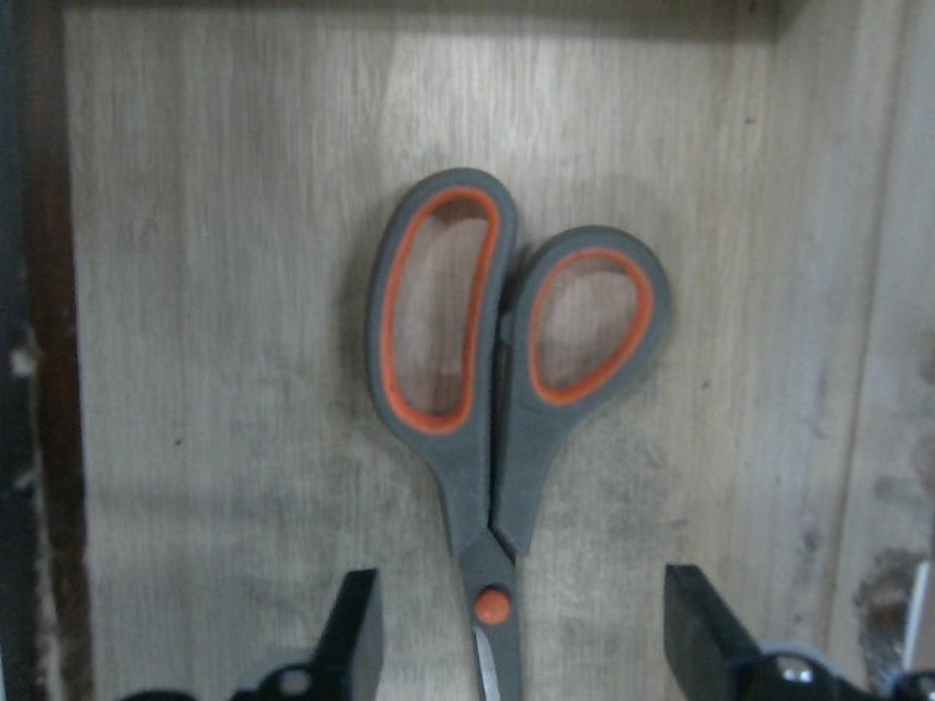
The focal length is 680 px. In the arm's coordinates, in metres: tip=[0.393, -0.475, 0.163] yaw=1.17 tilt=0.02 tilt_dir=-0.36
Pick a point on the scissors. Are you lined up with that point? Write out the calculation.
Scissors: at (491, 478)
Going straight down, the gripper lands at: (513, 545)
Offset right in the picture ≈ -0.006 m
Offset up in the picture ≈ 0.019 m
Picture right, in the arm's axes = (cos(yaw), sin(yaw)) = (cos(1.17), sin(1.17)) = (0.390, 0.921)
Picture up, in the arm's axes = (-sin(yaw), cos(yaw)) = (-0.921, 0.390)
Move = offset right × picture right + offset up × picture up = -0.006 × (0.390, 0.921) + 0.019 × (-0.921, 0.390) = (-0.020, 0.002) m
Target = tip + move = (0.393, -0.475) + (-0.020, 0.002) = (0.373, -0.473) m
Distance to move = √((-0.020)² + 0.002²) = 0.02010 m
Lined up (within 0.02 m)? 0.02010 ≥ 0.02, so no
